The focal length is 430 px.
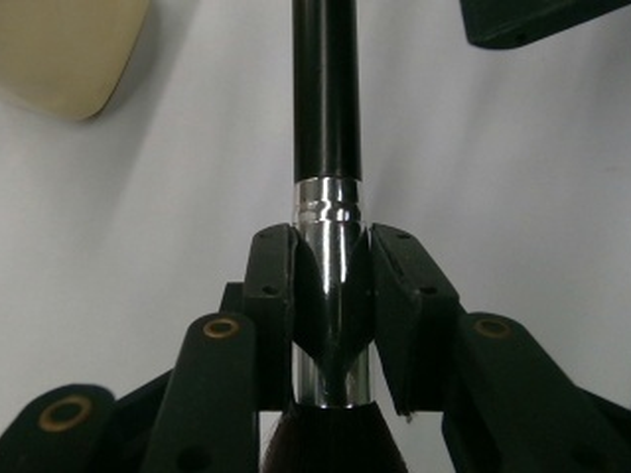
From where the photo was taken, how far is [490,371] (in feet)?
0.20

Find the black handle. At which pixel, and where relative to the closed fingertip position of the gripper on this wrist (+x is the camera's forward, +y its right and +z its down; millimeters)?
[326, 89], offset (-26, 0, -37)

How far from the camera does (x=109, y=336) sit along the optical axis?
18.7 cm

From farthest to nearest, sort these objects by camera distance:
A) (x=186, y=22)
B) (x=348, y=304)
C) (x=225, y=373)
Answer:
(x=186, y=22) → (x=348, y=304) → (x=225, y=373)

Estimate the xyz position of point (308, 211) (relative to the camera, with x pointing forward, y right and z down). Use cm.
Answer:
(8.8, -0.2, -0.5)

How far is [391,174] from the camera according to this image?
18.3 centimetres

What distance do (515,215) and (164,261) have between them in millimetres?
149

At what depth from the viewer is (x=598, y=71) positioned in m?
0.18

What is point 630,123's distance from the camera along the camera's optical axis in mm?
175

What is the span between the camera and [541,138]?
17.8 cm

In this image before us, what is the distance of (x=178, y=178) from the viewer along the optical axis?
192 mm

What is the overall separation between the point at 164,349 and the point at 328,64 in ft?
0.48

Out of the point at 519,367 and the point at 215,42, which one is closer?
the point at 519,367

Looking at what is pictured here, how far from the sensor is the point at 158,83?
197mm

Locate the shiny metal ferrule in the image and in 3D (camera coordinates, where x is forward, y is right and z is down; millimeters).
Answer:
(326, 286), at (87, 2, 10)

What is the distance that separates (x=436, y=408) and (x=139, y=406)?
2.01 inches

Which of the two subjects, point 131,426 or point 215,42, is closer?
point 131,426

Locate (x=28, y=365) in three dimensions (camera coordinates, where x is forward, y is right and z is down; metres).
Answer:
(0.189, -0.134, 0.060)

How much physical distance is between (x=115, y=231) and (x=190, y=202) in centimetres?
3.8
